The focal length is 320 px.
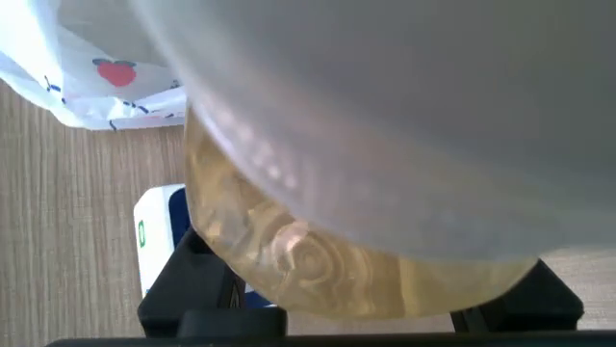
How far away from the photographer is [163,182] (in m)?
0.242

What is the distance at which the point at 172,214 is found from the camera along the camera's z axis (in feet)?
0.619

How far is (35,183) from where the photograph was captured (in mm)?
200

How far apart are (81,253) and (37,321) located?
0.041m

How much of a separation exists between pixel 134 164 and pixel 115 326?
11.1 centimetres

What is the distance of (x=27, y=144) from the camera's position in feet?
0.676

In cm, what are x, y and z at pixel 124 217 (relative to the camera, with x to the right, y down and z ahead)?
(-12.9, 3.2, 22.0)

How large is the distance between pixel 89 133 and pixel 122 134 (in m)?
0.021

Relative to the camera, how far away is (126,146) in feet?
0.784

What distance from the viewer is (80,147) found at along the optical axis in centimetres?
22.2

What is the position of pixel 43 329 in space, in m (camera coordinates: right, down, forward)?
(-0.151, 0.090, 0.179)

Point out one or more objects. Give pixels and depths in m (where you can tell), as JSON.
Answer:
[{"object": "pale bottle", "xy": [336, 240]}, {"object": "scanner", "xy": [158, 240], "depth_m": 0.180}, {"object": "bag", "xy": [87, 87]}]

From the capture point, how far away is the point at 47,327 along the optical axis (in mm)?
180

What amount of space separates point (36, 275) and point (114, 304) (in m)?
0.046

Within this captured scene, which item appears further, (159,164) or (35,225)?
(159,164)

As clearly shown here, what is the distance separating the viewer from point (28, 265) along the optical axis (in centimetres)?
18.5
